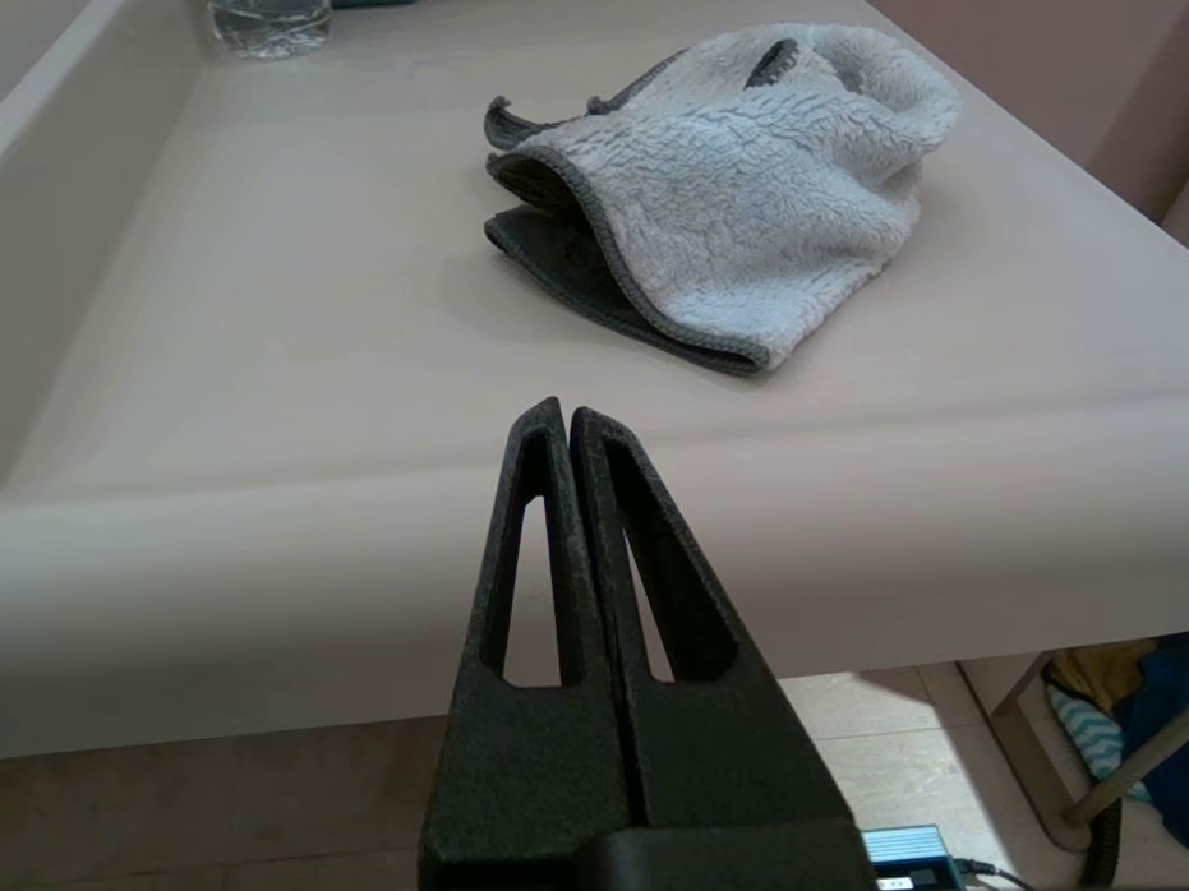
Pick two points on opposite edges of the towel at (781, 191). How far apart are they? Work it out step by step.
Physical span: about 13.4 cm
Edges: (522, 265), (934, 149)
Span in the image = sqrt((934 - 522)^2 + (265 - 149)^2) = 428 px
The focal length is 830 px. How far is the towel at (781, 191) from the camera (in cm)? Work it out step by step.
Depth = focal length * physical span / span in the image = 830 * 13.4 / 428 = 26.0 cm
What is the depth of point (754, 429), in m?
0.224
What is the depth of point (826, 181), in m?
0.245
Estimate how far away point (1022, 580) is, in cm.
21.6
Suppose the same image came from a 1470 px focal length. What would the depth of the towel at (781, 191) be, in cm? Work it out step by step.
Depth = focal length * physical span / span in the image = 1470 * 13.4 / 428 = 46.0 cm
